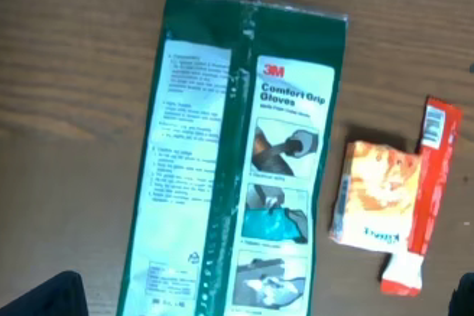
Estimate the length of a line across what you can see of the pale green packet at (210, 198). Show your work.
Actual size: about 12.8 cm
Edges: (138, 189), (315, 211)
Size in pixels = sqrt((315 - 138)^2 + (211 - 189)^2) = 178 px
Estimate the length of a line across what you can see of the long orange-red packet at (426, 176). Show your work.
Actual size: about 15.5 cm
Edges: (398, 295), (444, 103)
Size in pixels = sqrt((444 - 398)^2 + (295 - 103)^2) = 197 px
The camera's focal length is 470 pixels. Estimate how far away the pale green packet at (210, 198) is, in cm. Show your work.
Distance from the camera = focal length * actual size / size in pixels = 470 * 12.8 / 178 = 33.8 cm
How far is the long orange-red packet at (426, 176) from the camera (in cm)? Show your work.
Distance from the camera = focal length * actual size / size in pixels = 470 * 15.5 / 197 = 37.0 cm
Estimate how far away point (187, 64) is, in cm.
34.2
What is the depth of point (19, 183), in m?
0.326
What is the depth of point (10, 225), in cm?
32.3
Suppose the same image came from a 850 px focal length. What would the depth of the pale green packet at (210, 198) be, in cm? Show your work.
Distance from the camera = focal length * actual size / size in pixels = 850 * 12.8 / 178 = 61.1 cm
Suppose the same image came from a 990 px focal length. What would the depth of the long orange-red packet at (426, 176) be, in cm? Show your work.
Distance from the camera = focal length * actual size / size in pixels = 990 * 15.5 / 197 = 77.9 cm
